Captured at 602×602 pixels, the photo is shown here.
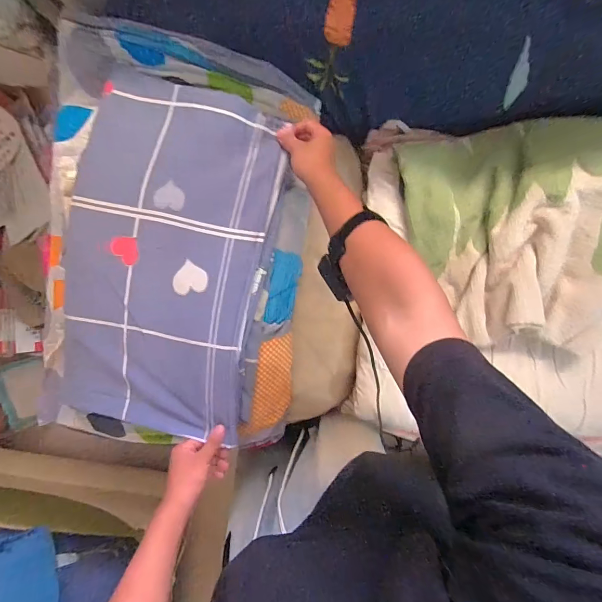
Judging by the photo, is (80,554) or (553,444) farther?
(80,554)

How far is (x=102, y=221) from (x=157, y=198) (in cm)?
8.8

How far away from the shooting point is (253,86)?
58.1cm

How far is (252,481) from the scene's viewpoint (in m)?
0.70

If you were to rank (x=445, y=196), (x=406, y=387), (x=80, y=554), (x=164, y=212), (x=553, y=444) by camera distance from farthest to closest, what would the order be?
(x=80, y=554)
(x=445, y=196)
(x=164, y=212)
(x=406, y=387)
(x=553, y=444)

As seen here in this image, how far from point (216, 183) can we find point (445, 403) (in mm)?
436

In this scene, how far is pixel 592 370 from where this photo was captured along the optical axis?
0.66 meters

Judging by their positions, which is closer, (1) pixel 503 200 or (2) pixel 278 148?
(2) pixel 278 148

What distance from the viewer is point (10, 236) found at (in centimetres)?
108.6

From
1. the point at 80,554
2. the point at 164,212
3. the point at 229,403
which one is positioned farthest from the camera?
the point at 80,554

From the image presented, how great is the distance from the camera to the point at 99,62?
0.55m

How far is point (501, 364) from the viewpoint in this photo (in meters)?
0.66

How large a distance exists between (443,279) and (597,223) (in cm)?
25.0

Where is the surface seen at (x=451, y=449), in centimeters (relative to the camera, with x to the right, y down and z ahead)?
(10.6, 10.5, 24.8)

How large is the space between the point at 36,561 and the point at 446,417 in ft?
3.41

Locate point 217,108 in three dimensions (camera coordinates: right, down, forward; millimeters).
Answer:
(-128, -293, 534)

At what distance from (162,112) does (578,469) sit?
0.63m

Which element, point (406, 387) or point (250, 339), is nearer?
point (406, 387)

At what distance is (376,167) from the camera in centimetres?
67.2

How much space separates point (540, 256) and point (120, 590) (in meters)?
0.76

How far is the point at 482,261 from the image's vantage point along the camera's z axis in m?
0.64

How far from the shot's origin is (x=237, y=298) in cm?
54.3

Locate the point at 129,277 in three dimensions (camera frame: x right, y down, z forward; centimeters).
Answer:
(-26.3, -3.5, 53.8)
